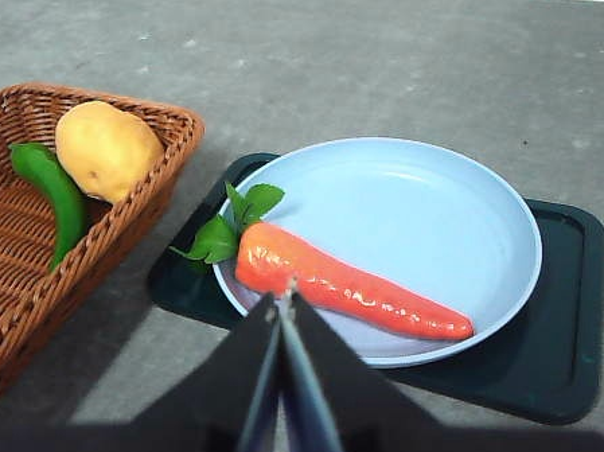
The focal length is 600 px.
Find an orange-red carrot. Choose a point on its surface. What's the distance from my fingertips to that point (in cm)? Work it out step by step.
Where the fingertips would meet: pixel (285, 336), depth: about 12.3 cm
Orange-red carrot: pixel (275, 256), depth: about 34.3 cm
Forward = object depth - fingertip depth = 34.3 - 12.3 = 22.0 cm
Right of the fingertips: about -0.4 cm
Down from the fingertips: about 0.8 cm
Distance = sqrt(forward^2 + right^2 + down^2) = sqrt(22.0^2 + (-0.4)^2 + 0.8^2) = 22.0 cm
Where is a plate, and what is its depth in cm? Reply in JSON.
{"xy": [414, 213], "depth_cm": 40.9}
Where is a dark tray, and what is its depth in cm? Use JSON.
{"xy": [534, 373], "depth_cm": 31.4}
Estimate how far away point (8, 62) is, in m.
0.676
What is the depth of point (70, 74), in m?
0.639
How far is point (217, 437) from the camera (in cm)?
6.5
